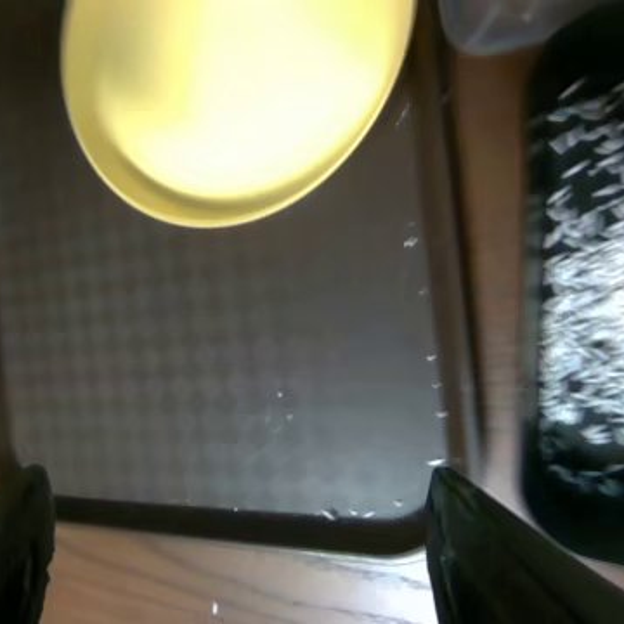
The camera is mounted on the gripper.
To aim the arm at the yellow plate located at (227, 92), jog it 0 centimeters left and 5 centimeters up.
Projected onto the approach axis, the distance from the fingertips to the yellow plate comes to 23 centimeters.
